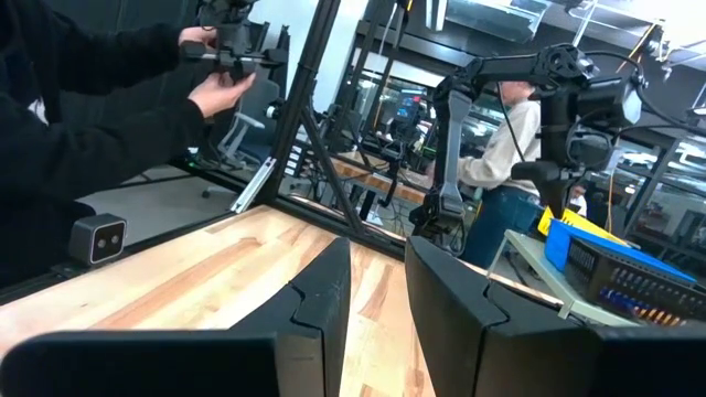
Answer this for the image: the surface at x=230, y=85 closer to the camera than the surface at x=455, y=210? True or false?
True
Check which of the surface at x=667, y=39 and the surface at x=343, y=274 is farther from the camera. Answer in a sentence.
Comparing how far the surface at x=667, y=39 and the surface at x=343, y=274 are from the camera, the farther is the surface at x=667, y=39.
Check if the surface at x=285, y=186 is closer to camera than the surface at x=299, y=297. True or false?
False
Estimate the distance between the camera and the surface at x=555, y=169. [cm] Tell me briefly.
The surface at x=555, y=169 sits 53.9 cm from the camera.
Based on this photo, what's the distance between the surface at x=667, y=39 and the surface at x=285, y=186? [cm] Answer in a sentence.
The surface at x=285, y=186 lies at a distance from the surface at x=667, y=39 of about 430.4 cm.
